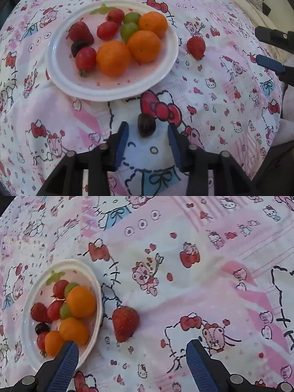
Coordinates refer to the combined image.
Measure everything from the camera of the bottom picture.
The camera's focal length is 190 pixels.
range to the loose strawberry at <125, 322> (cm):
20
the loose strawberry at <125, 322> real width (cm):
3
